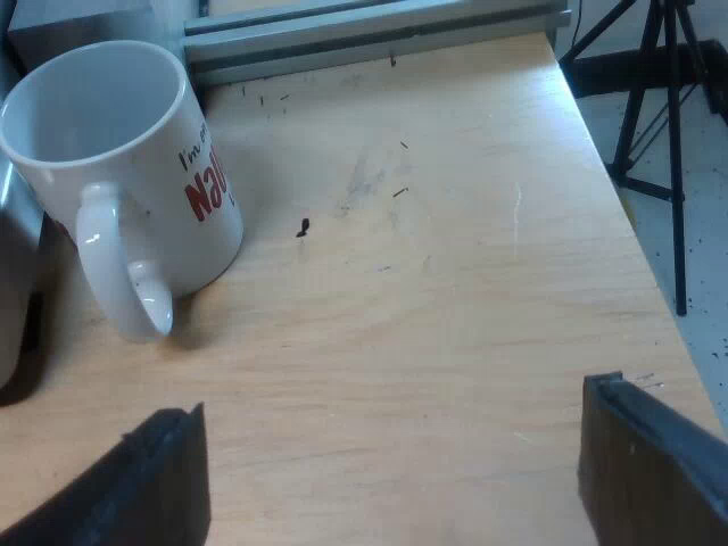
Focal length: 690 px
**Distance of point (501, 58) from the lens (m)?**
0.424m

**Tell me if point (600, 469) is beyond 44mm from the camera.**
yes

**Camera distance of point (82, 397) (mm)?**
314mm

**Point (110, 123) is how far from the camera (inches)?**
13.1in

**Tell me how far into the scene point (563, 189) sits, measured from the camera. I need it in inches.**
14.0in

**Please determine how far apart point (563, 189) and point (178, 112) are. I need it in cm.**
19.2cm

